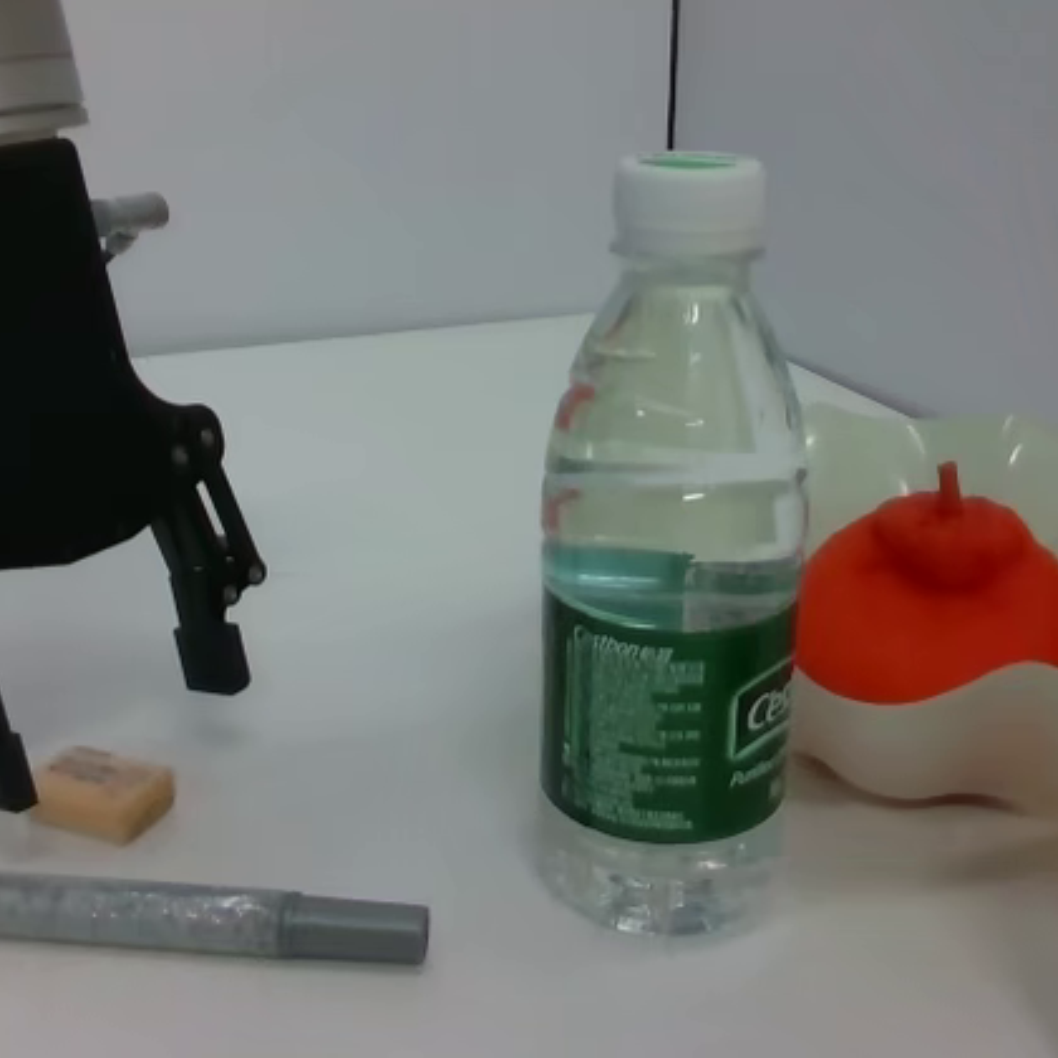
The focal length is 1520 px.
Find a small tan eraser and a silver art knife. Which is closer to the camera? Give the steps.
Small tan eraser: at (107, 789), depth ≈ 39.3 cm
Silver art knife: at (182, 915), depth ≈ 34.8 cm
Comparison: 34.8 < 39.3
Closer to the camera: silver art knife
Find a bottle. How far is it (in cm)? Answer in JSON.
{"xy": [673, 656], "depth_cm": 32.9}
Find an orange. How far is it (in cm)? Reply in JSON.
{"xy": [943, 593], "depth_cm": 41.7}
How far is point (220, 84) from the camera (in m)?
0.80
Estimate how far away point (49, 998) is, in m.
0.34
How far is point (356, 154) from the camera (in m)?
0.84
